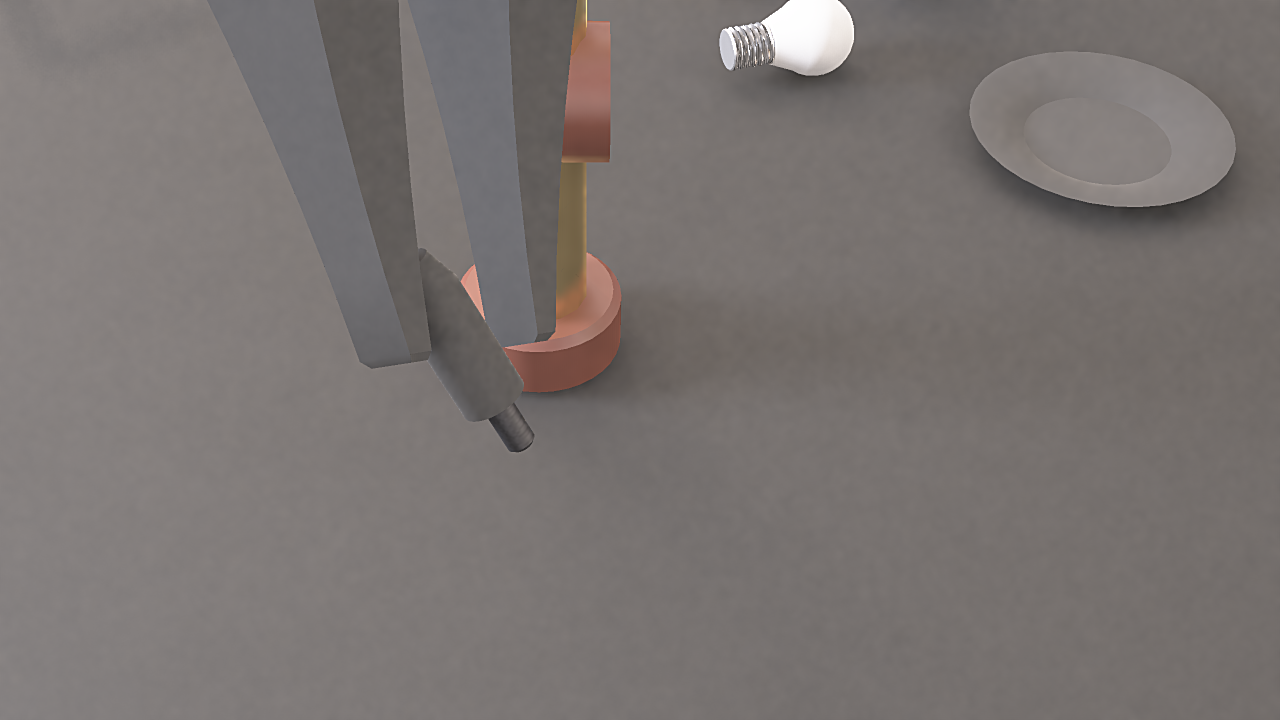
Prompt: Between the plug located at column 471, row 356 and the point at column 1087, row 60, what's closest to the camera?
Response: plug located at column 471, row 356

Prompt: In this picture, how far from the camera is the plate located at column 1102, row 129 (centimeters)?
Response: 96

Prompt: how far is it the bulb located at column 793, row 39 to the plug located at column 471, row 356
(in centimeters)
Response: 72

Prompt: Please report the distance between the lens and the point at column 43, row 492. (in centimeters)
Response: 74

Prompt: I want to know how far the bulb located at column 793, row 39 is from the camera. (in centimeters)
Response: 96

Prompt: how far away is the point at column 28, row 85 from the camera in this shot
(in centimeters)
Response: 97

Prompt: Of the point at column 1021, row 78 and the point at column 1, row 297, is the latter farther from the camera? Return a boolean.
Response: False

